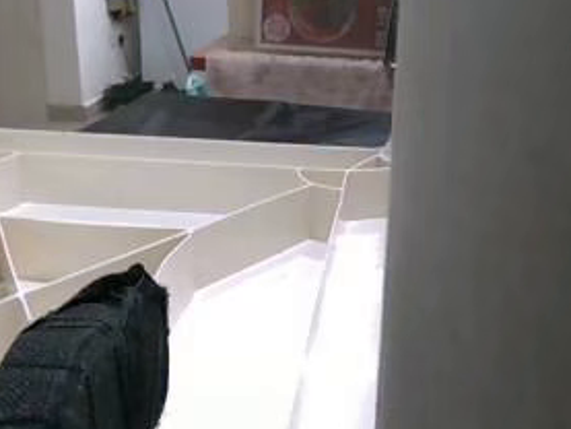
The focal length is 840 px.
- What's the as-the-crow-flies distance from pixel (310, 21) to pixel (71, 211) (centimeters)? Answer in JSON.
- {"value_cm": 68.0}
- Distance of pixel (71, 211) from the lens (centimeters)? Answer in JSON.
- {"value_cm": 53.7}
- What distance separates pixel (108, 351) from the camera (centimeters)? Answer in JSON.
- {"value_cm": 8.5}
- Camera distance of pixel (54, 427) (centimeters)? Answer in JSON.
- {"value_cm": 7.1}
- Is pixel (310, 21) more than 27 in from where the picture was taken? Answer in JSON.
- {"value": true}
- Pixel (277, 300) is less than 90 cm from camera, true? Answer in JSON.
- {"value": true}
